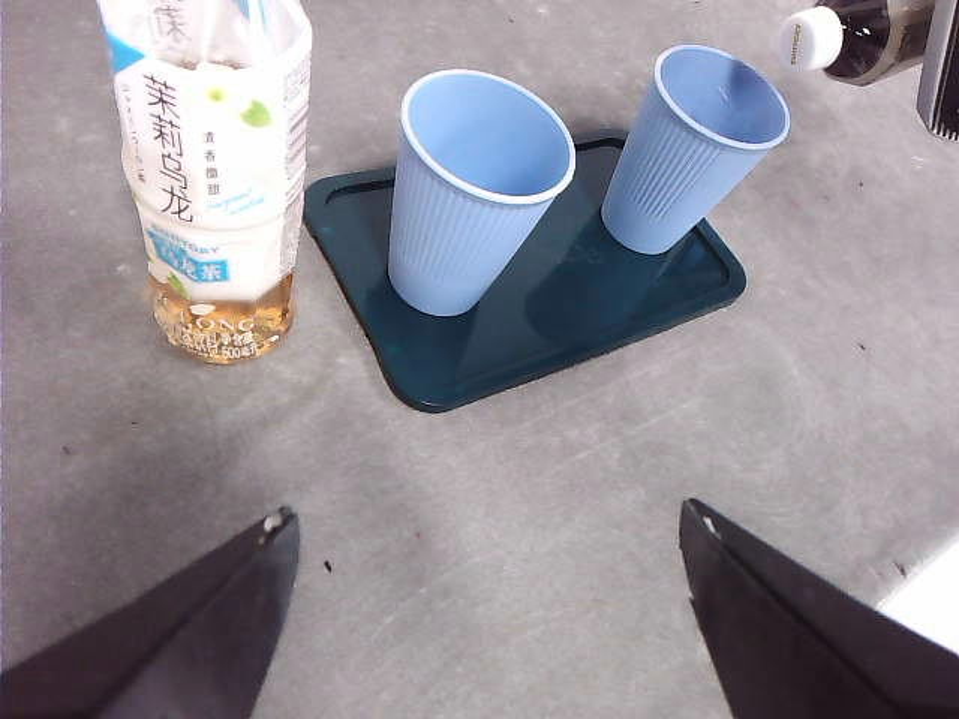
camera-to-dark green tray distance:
16.5 inches.
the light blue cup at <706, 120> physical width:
2.8 inches.
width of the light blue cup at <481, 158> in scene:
2.9 inches.
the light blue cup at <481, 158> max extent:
4.6 inches.
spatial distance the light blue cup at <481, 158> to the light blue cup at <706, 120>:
6.6 inches.
